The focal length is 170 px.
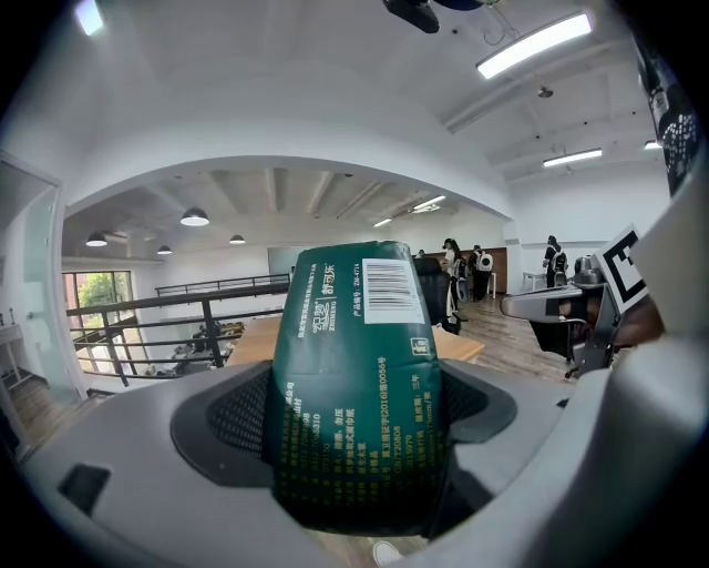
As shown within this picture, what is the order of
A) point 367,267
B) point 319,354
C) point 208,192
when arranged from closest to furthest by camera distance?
point 319,354 → point 367,267 → point 208,192

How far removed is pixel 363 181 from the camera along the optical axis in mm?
4400

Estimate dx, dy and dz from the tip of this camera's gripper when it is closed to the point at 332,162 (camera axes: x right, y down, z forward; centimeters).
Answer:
(-19.9, -120.5, 130.3)

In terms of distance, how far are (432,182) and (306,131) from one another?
1.642 metres

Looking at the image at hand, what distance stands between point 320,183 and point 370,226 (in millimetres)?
3498

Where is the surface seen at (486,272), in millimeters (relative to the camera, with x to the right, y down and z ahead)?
(3670, -249, 3849)

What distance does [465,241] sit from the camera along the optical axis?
4.630 m

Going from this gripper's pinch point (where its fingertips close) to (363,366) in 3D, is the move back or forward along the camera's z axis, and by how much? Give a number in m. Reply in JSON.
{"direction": "back", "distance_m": 0.041}

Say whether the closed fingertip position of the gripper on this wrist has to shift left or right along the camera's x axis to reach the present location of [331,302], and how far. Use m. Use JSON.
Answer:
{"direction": "left", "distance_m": 0.019}

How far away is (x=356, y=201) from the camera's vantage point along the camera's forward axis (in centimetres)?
540.4

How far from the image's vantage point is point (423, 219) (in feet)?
18.755

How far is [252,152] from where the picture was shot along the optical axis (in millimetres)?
1098

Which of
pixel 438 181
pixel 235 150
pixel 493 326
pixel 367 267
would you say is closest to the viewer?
pixel 367 267

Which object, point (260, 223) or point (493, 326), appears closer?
point (493, 326)

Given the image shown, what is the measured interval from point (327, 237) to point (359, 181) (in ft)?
9.309

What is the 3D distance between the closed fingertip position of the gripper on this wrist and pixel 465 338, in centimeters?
76.4

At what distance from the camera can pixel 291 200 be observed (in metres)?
5.342

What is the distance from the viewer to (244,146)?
106.5 cm

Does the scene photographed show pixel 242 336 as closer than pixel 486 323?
Yes

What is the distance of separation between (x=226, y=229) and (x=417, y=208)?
6.550m

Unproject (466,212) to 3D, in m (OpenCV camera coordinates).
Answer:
(3.585, -2.167, 4.429)

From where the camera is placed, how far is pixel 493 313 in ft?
8.902

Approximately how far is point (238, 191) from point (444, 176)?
205.17 inches

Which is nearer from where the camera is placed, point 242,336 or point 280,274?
point 242,336

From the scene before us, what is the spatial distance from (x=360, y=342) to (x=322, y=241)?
6.880m

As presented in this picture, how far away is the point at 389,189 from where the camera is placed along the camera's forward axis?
4612 mm

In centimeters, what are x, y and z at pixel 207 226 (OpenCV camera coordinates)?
(-520.4, -196.3, 473.4)
